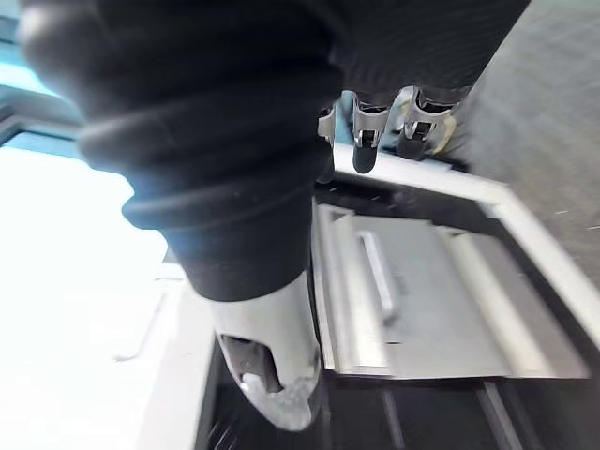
1. From this vantage point, how far off is the point at 439,40?
[A] 6.7 cm
[B] 3.1 cm
[C] 14.3 cm
[D] 30.9 cm
[A]
2. Is the distance from the camera to the point at 348,349 greater than the distance to the point at 461,24?
[A] Yes
[B] No
[A]
3. Determine whether the point at 373,125 is positioned at a distance of less than 10 cm from the camera.
[A] No
[B] Yes
[A]
4. The point at 205,85 is it farther from camera than the point at 432,91?
[A] No
[B] Yes
[A]
5. I want to know how far the point at 262,303 is from the camera.
[A] 3.8 cm
[B] 6.3 cm
[B]
6. How far are the point at 461,24 and the point at 348,349 from each other?
[A] 39.7 cm
[B] 20.4 cm
[C] 10.4 cm
[A]
